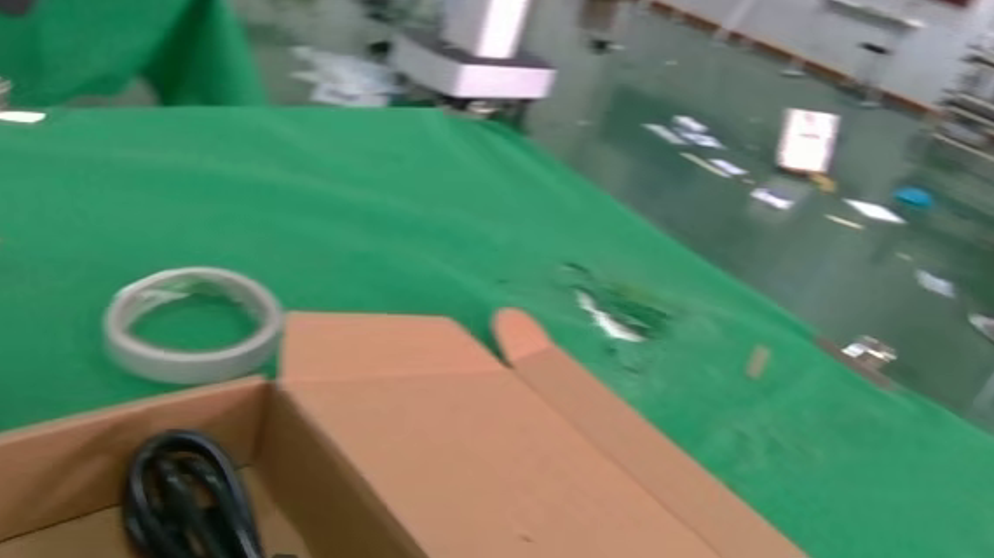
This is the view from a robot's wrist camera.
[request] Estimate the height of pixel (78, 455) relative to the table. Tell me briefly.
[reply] Its height is 42 millimetres.
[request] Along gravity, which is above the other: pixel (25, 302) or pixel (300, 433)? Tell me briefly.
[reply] Pixel (300, 433) is higher.
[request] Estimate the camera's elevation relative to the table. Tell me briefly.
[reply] The camera is at 273 millimetres.
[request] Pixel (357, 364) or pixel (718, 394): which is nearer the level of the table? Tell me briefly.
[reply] It's pixel (718, 394).
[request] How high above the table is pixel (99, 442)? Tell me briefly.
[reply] It's 45 millimetres up.
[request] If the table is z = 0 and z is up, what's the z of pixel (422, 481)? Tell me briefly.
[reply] Its height is 44 millimetres.
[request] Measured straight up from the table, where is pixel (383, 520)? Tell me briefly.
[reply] It's 48 millimetres up.
